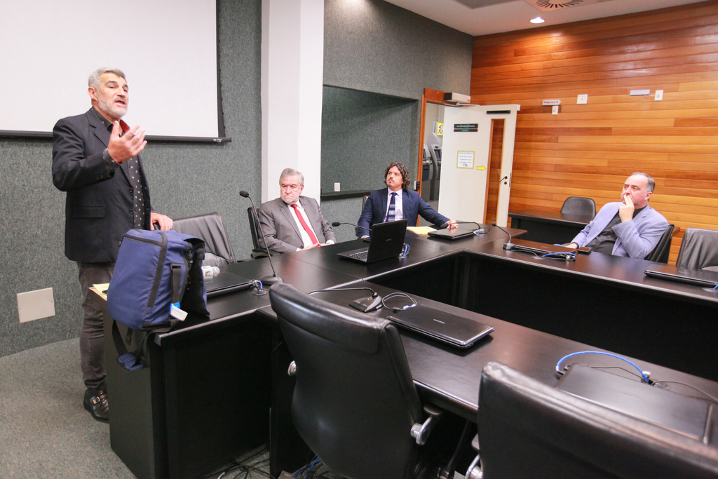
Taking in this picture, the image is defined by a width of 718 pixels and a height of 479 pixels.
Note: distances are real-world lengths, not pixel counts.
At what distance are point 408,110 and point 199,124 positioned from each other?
2.84m

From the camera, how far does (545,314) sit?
2617 mm

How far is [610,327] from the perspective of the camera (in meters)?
2.39

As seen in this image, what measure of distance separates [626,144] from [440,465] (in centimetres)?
498

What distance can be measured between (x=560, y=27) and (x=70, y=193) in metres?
5.51

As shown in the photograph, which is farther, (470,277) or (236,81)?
(236,81)

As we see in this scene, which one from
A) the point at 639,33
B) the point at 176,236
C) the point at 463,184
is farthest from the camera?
the point at 463,184

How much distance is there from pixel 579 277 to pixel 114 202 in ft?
7.38

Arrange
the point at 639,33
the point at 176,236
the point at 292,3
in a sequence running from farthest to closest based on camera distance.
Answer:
the point at 639,33 → the point at 292,3 → the point at 176,236

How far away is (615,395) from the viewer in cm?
103

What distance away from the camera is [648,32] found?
15.6 feet

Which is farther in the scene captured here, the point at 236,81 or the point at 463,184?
the point at 463,184

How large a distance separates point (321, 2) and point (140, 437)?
3.47 meters

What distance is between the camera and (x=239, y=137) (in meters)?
3.64

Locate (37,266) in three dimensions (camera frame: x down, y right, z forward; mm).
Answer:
(160, -1928, 2678)

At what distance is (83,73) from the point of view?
271 cm

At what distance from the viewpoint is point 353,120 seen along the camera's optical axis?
5.64 metres

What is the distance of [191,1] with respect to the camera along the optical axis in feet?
10.4

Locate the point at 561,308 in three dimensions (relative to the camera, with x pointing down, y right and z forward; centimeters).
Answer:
(40, 116, 254)

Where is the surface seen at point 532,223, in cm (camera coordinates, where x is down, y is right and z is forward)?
(-16, 176, 452)

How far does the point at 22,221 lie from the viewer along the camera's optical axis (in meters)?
2.58

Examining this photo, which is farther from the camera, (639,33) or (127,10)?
(639,33)

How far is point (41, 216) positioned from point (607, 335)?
10.8 feet
